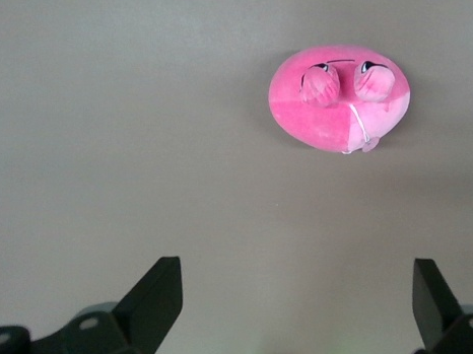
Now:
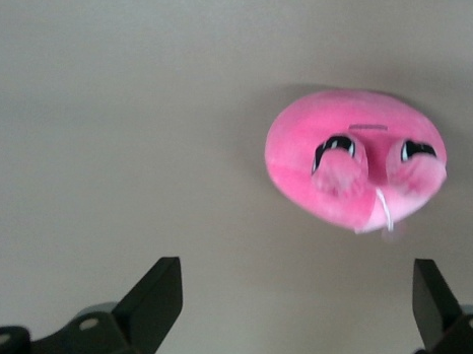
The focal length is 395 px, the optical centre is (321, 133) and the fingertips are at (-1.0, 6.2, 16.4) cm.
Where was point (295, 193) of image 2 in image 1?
[293, 124]
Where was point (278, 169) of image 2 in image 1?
[278, 106]
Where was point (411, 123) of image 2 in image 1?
[374, 57]
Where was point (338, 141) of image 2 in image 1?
[316, 65]
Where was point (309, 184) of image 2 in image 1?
[300, 109]
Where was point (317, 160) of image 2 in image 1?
[302, 82]
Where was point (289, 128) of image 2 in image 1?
[284, 71]
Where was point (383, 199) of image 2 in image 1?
[356, 112]
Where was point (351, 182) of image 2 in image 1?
[324, 87]
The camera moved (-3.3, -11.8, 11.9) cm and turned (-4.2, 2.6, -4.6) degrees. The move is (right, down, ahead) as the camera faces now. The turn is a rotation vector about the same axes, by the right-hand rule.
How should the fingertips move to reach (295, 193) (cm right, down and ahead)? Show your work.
Same point in image 1: (293, 124)
Lens distortion: small
Corrected for the turn = (293, 124) rotated by (4.2, -2.6, 4.6) degrees = (277, 92)
Parallax in y = 92 - 193 = -101 px
Pixels from centre = 92 - 133 = -41 px
Depth = (focal length * move down - pixels from centre * move ahead) / parallax = (395 * (-11.8) - (-41) * 11.9) / (-101) = (-4661 - (-487.9)) / (-101) = -4173.1 / (-101) = 41.3 cm
Right of the camera = (x - centre x) * depth / focal length = (295 - 321) * 41.3 / 395 = -2.7 cm
Down from the camera = (y - centre y) * depth / focal length = (193 - 133) * 41.3 / 395 = 6.3 cm
Offset = (right, down, depth) - fingertips = (-2.7, 6.3, 41.3) - (-1.0, 6.2, 16.4) = (-1.7, 0.1, 24.9) cm
Between the fingers? no
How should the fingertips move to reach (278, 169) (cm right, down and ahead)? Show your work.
Same point in image 1: (278, 106)
Lens distortion: small
Corrected for the turn = (278, 106) rotated by (4.2, -2.6, 4.6) degrees = (263, 72)
Parallax in y = 72 - 169 = -97 px
Pixels from centre = 72 - 133 = -61 px
Depth = (focal length * move down - pixels from centre * move ahead) / parallax = (395 * (-11.8) - (-61) * 11.9) / (-97) = (-4661 - (-725.9)) / (-97) = -3935.1 / (-97) = 40.6 cm
Right of the camera = (x - centre x) * depth / focal length = (278 - 321) * 40.6 / 395 = -4.4 cm
Down from the camera = (y - centre y) * depth / focal length = (169 - 133) * 40.6 / 395 = 3.7 cm
Offset = (right, down, depth) - fingertips = (-4.4, 3.7, 40.6) - (-1.0, 6.2, 16.4) = (-3.4, -2.5, 24.2) cm
Between the fingers? no
